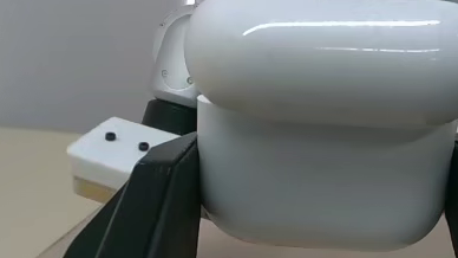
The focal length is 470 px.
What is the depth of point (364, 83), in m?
0.074
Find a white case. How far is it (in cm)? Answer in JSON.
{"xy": [335, 116], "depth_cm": 7.9}
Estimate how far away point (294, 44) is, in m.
0.074
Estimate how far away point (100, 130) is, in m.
0.244
